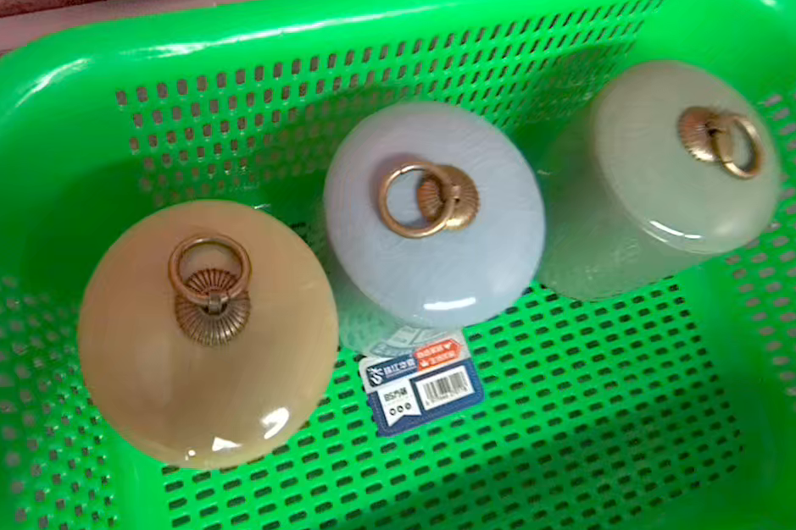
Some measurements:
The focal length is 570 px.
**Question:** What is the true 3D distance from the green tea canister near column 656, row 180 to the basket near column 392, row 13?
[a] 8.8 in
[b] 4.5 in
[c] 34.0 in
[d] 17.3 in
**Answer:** b

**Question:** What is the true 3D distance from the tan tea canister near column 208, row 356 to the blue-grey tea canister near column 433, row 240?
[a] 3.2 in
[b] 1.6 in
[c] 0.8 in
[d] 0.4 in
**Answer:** a

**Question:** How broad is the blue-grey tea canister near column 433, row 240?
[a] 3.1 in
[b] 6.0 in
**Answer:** a

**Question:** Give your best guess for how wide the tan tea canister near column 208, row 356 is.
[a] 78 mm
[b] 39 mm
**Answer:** a

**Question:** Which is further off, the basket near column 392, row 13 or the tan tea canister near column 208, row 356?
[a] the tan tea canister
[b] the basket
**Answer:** b

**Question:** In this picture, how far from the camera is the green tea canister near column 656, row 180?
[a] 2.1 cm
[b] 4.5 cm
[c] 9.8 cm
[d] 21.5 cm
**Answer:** d

